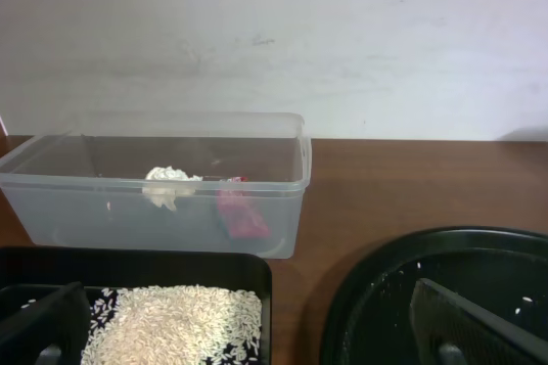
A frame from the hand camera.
the shallow black tray at column 13, row 274 side-to-side offset	Left: 23 cm
tool tip to the shallow black tray at column 13, row 274 along axis	17 cm
